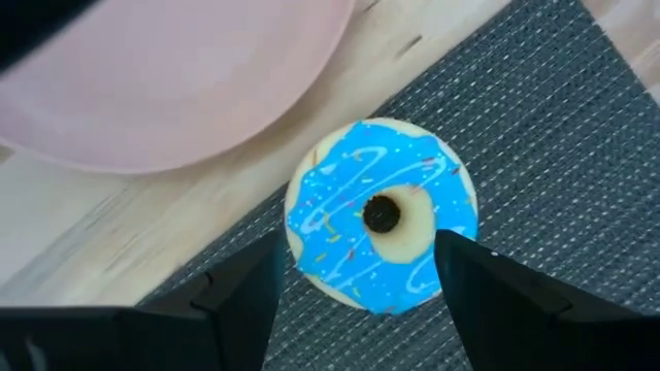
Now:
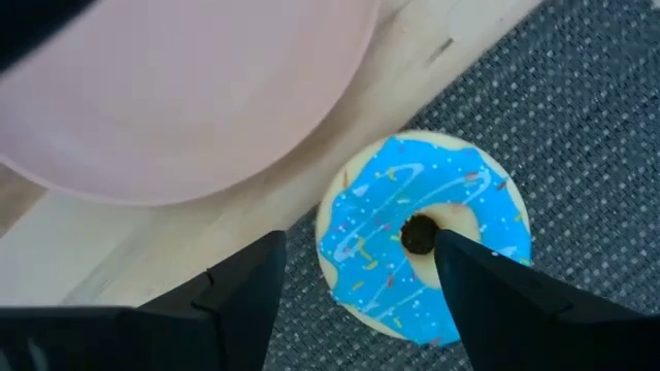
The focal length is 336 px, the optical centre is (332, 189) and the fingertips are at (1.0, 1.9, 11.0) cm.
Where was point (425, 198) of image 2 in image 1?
[386, 179]
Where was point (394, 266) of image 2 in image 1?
[355, 240]
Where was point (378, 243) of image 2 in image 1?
[342, 219]
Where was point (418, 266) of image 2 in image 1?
[377, 241]
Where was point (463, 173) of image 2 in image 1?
[421, 158]
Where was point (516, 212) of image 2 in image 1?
[466, 196]
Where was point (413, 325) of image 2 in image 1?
[370, 294]
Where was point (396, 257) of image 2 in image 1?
[357, 232]
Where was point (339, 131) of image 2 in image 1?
[311, 113]
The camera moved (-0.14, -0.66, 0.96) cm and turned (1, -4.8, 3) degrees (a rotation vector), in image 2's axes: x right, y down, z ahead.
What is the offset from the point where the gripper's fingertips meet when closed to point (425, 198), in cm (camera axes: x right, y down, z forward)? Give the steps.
In image 1: (386, 179)
Lens distortion: small
Without the rotation = (386, 179) rotated by (-1, 4.8, -3) degrees = (415, 181)
Shift in y = 181 - 198 = -17 px
Pixels from centre = 181 - 189 = -8 px
Depth = (focal length * move down - pixels from centre * move ahead) / shift = (336 * (-0.66) - (-8) * 0.96) / (-17) = (-221.76 - (-7.68)) / (-17) = -214.08 / (-17) = 12.6 cm
Right of the camera = (x - centre x) * depth / focal length = (425 - 332) * 12.6 / 336 = 3.5 cm
Down from the camera = (y - centre y) * depth / focal length = (198 - 189) * 12.6 / 336 = 0.3 cm
From the fingertips = (right, down, depth) - fingertips = (3.5, 0.3, 12.6) - (1.0, 1.9, 11.0) = (2.5, -1.6, 1.6) cm
Is that point where the fingertips would close? no
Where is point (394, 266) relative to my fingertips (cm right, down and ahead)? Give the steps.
In image 1: (355, 240)
Lens distortion: small
Without the rotation = (355, 240) rotated by (-1, 4.8, -3) degrees = (386, 245)
Shift in y = 245 - 266 = -21 px
Pixels from centre = 245 - 189 = 56 px
Depth = (focal length * move down - pixels from centre * move ahead) / shift = (336 * (-0.66) - 56 * 0.96) / (-21) = (-221.76 - 53.76) / (-21) = -275.52 / (-21) = 13.1 cm
Right of the camera = (x - centre x) * depth / focal length = (394 - 332) * 13.1 / 336 = 2.4 cm
Down from the camera = (y - centre y) * depth / focal length = (266 - 189) * 13.1 / 336 = 3.0 cm
From the fingertips = (right, down, depth) - fingertips = (2.4, 3.0, 13.1) - (1.0, 1.9, 11.0) = (1.4, 1.1, 2.1) cm
Is that point where the fingertips would close? no
